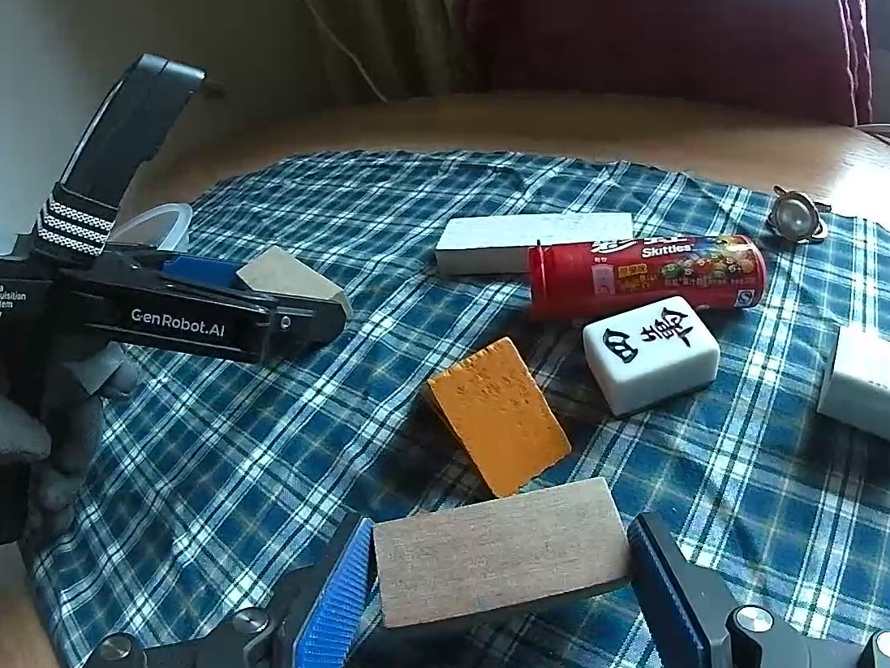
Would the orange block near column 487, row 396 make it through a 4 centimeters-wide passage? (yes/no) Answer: yes
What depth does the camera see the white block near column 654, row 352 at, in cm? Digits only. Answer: 15.4
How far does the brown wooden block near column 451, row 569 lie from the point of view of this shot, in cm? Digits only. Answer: 10.8
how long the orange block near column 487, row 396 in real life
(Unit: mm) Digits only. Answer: 42
